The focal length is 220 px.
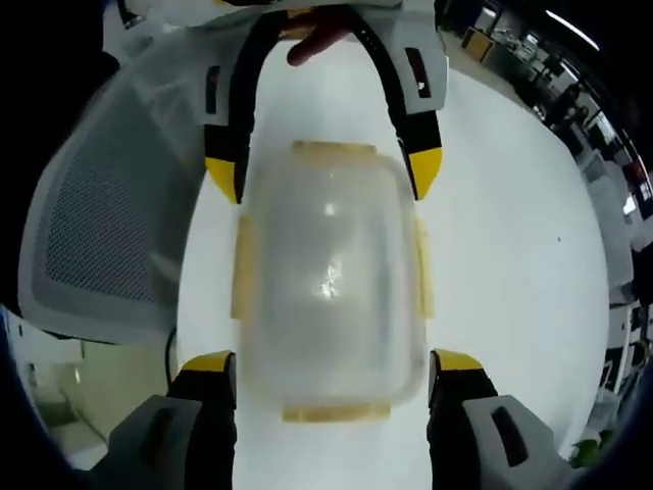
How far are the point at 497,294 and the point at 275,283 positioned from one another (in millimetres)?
252

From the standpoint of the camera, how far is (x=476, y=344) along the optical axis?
18.3 centimetres

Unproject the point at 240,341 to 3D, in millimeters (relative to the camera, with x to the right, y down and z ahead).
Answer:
(-81, 81, 172)

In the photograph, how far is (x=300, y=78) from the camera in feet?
0.898

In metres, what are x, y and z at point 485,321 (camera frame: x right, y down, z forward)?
(0.178, 0.079, 0.190)

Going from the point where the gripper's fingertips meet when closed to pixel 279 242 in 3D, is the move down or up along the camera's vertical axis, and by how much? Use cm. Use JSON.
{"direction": "up", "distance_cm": 6.4}

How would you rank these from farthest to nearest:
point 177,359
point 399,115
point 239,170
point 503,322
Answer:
point 503,322
point 177,359
point 239,170
point 399,115

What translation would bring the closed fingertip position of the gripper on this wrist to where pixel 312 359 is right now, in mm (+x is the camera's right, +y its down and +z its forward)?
(-26, 40, 46)

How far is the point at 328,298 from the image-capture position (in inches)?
7.43

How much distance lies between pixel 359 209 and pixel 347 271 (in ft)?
0.208

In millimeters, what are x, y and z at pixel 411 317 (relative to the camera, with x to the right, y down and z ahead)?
(78, 63, 188)

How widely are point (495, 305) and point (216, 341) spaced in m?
0.303

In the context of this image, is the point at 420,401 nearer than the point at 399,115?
No

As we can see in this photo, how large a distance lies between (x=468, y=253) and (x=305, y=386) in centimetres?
22.0

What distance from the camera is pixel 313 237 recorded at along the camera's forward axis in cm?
20.2

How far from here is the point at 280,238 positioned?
0.200 metres

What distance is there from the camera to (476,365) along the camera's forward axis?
68 millimetres

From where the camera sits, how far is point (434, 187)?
0.748ft

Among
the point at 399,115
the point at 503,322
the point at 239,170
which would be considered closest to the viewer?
the point at 399,115

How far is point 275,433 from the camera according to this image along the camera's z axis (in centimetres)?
14.9

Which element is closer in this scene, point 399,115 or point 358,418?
point 399,115

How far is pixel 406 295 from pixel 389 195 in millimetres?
106

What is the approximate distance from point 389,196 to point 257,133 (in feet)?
0.588

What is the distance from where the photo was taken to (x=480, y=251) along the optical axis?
0.212 m

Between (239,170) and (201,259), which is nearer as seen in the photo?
(239,170)

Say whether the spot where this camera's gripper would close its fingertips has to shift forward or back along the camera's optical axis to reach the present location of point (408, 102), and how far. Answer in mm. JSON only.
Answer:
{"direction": "back", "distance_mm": 52}

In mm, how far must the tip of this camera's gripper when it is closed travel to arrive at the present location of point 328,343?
58
